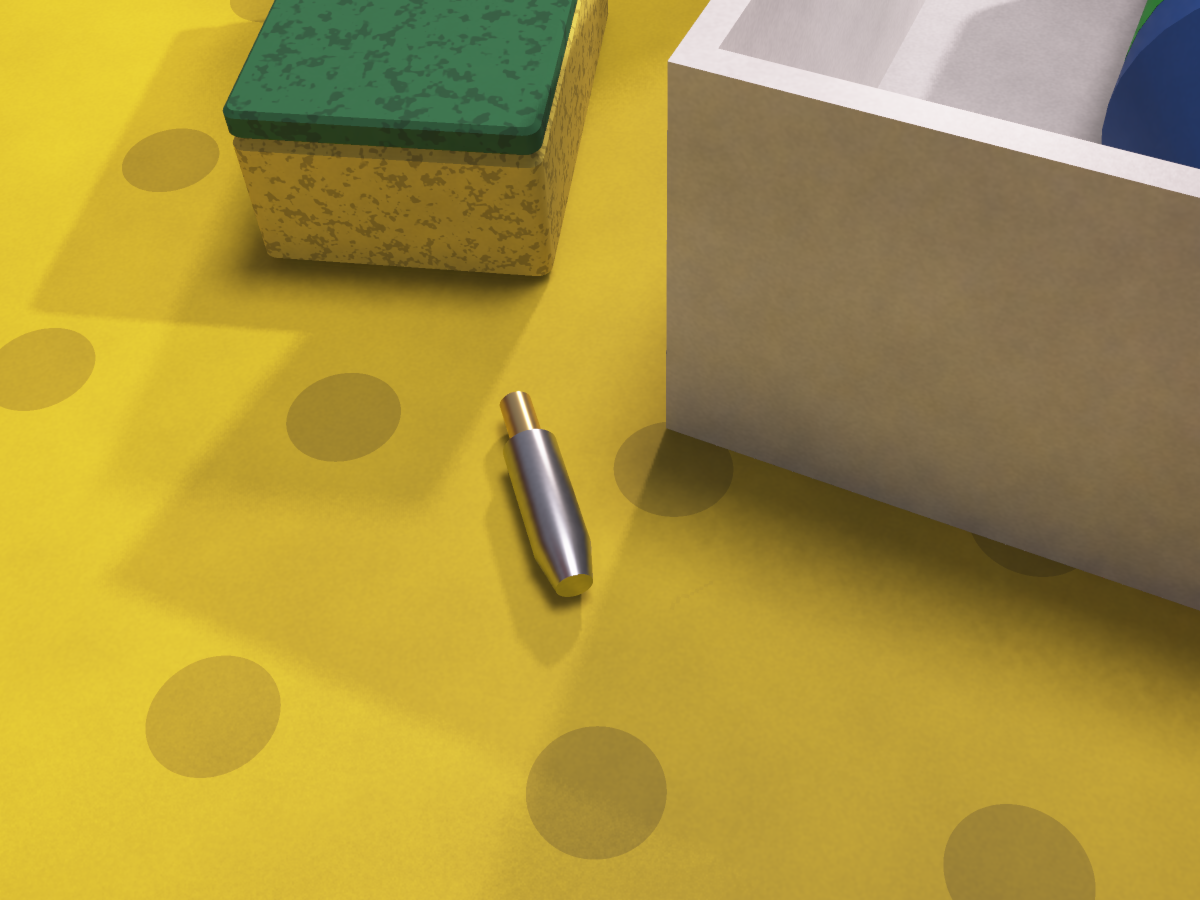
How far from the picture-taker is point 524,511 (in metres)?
0.214

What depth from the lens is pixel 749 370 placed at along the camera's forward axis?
0.211 m

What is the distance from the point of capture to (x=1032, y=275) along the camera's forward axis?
0.566ft

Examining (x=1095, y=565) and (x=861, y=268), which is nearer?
(x=861, y=268)

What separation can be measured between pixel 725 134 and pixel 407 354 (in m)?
0.088

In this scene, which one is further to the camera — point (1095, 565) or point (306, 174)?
point (306, 174)

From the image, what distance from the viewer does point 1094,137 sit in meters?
0.270

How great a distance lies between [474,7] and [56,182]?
0.097 metres

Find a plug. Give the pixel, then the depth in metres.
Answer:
(546, 498), 0.213 metres

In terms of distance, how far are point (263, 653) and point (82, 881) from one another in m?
0.040

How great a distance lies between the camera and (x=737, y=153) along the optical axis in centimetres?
17.9

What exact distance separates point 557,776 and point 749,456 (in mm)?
65

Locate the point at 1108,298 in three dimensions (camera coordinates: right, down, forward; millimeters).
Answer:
(64, -19, 170)

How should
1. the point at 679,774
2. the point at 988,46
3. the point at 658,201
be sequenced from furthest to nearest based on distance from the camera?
the point at 988,46 > the point at 658,201 > the point at 679,774

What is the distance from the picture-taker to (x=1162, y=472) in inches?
7.41

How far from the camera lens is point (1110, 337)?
175 mm

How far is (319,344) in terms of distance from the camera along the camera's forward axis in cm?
24.7

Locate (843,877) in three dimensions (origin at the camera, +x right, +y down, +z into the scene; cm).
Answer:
(3.3, 5.8, 18.3)
